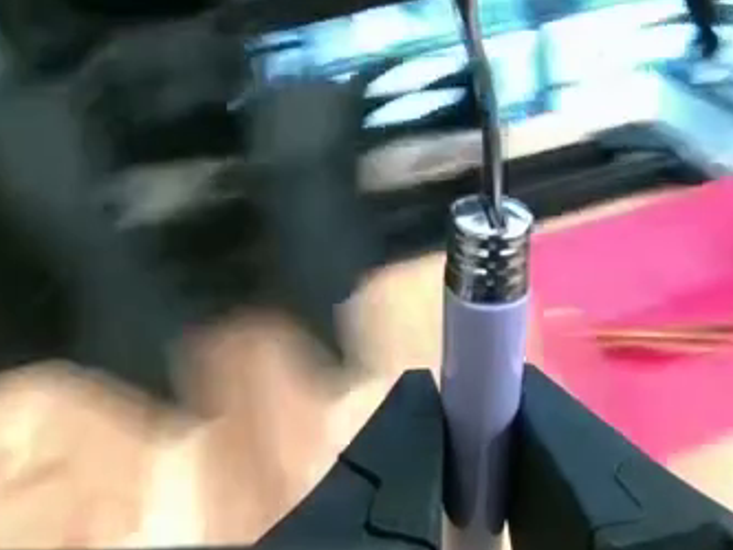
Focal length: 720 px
Of point <62, 467> and point <205, 60>, the one in front from the camera's view is point <205, 60>.
The distance from the camera to point <566, 223> exceeds that to point <219, 207> by thirty-six centimetres.
In camera coordinates, point <632, 245> has a depth of forty-one centimetres.
The depth at point <236, 67> is eighteen centimetres.
The range from the camera to point <5, 456> is forty-three centimetres.
